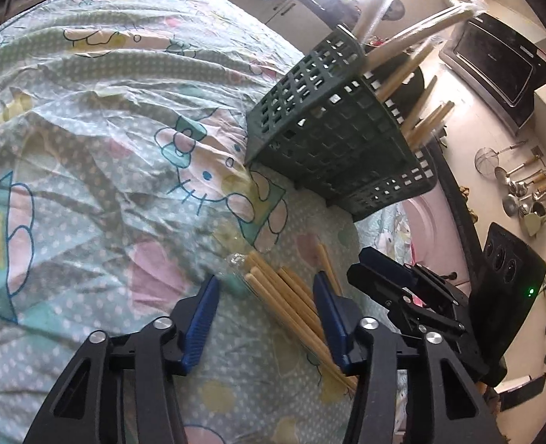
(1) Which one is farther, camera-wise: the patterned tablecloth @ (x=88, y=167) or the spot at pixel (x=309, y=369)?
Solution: It would be the spot at pixel (x=309, y=369).
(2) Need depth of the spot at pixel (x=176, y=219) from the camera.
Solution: 11.4 centimeters from the camera.
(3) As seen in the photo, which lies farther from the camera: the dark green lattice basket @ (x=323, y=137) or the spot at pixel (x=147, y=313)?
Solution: The dark green lattice basket @ (x=323, y=137) is the more distant one.
